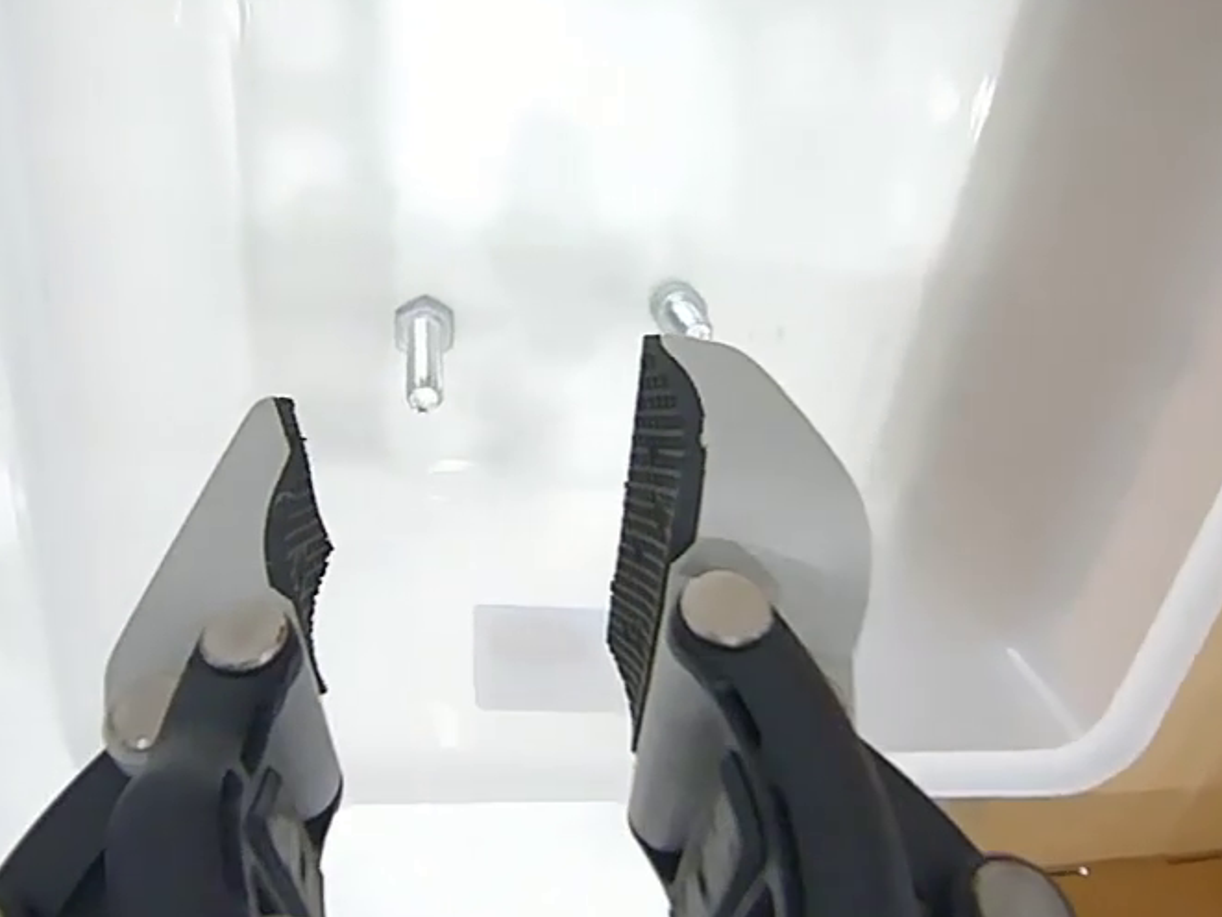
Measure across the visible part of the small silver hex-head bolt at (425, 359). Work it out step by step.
Physical size ≈ 2.9 cm
Edge pixels: (425, 294), (425, 413)
Size in the image = 413 − 294 = 119 px
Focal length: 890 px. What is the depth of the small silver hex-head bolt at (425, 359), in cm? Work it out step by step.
Distance = focal length × physical size / size in the image = 890 × 2.9 / 119 = 21.7 cm
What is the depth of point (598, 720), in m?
0.171
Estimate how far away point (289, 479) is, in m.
0.112
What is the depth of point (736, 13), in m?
0.189
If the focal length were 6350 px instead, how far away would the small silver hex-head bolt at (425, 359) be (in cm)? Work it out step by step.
Distance = focal length × physical size / size in the image = 6350 × 2.9 / 119 = 154.7 cm
